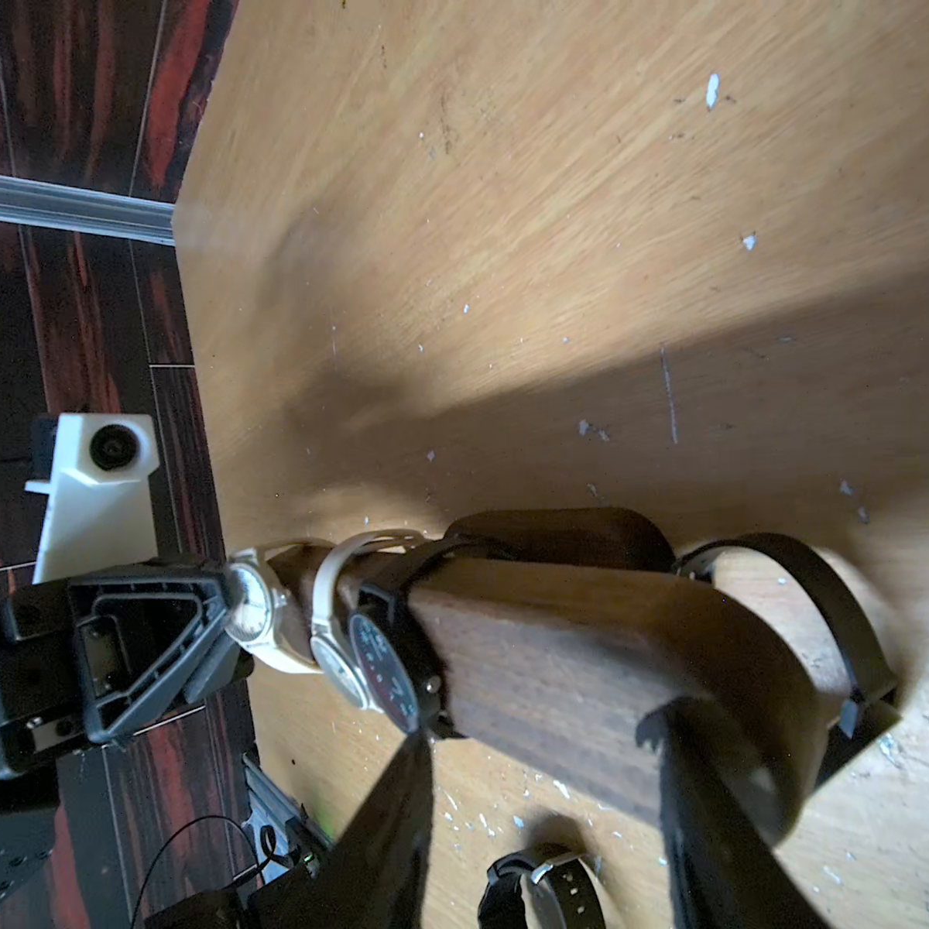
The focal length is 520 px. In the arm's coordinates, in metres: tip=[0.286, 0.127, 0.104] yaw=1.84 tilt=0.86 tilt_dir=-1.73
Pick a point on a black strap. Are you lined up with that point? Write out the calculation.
Black strap: pixel (834, 611)
Going straight down, the gripper lands at: (585, 724)
Error right in the image ~ 0.025 m
Error up in the image ~ 0.011 m
Image right, in the arm's axes = (cos(yaw), sin(yaw)) = (cos(1.84), sin(1.84)) = (-0.266, 0.964)
Image up, in the arm's axes = (-sin(yaw), cos(yaw)) = (-0.964, -0.266)
Move = error right * image right + error up * image up = 0.025 * (-0.266, 0.964) + 0.011 * (-0.964, -0.266) = (-0.017, 0.021) m
Target = tip + move = (0.286, 0.127) + (-0.017, 0.021) = (0.269, 0.148) m
Length of the move = sqrt((-0.017)**2 + 0.021**2) = 0.027 m
Lined up (within 0.02 m)? 0.027 >= 0.02, so no
